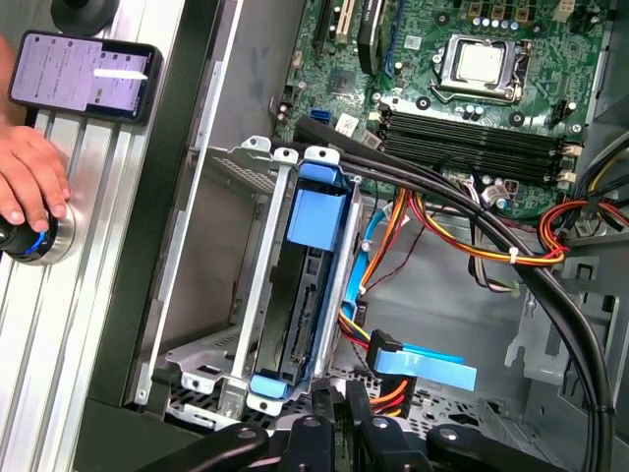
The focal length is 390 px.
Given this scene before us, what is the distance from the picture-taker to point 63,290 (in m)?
0.386

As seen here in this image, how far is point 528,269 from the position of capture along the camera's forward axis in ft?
0.740

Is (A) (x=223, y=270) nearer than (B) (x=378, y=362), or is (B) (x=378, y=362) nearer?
(B) (x=378, y=362)

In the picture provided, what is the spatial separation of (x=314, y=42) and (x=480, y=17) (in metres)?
0.138

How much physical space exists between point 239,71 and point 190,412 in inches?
8.20

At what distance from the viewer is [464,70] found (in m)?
0.314

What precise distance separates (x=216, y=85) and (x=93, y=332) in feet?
0.995

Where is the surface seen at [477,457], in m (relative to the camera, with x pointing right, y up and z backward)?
(0.040, -0.053, -0.095)

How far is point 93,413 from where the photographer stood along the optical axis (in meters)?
0.182

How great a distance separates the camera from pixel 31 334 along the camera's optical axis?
386 mm

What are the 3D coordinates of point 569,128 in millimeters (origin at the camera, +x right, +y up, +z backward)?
(200, 88, -301)

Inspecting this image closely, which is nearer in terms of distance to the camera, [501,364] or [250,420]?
[250,420]

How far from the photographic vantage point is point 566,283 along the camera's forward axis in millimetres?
276

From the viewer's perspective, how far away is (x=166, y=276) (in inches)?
7.35

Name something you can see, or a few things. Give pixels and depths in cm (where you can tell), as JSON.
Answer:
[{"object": "disk", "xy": [313, 280], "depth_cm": 19.0}, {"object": "blue flat cable", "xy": [425, 365]}, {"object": "phone", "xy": [84, 74], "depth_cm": 38.7}]

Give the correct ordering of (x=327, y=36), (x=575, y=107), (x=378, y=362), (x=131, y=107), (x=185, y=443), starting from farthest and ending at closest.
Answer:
(x=131, y=107)
(x=327, y=36)
(x=575, y=107)
(x=185, y=443)
(x=378, y=362)

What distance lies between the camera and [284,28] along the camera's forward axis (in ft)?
1.045

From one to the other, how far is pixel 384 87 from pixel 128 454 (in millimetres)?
311
